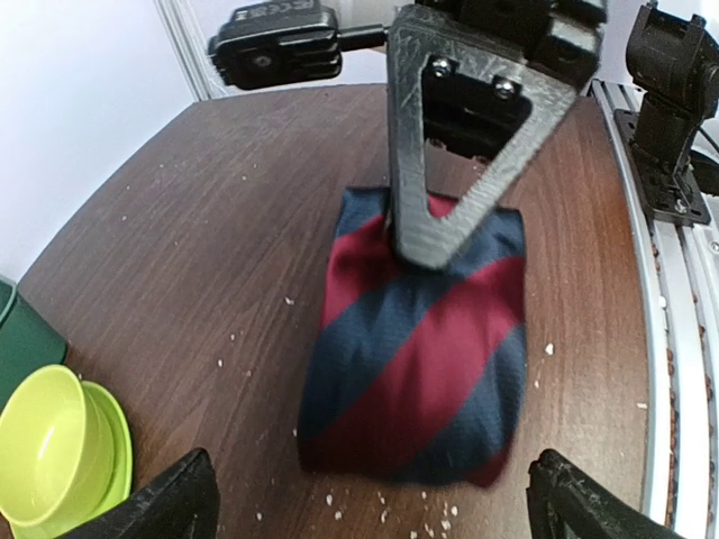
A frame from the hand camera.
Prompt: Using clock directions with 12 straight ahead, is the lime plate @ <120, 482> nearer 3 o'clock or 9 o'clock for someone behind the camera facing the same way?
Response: 9 o'clock

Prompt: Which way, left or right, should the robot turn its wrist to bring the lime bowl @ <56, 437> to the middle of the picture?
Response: left

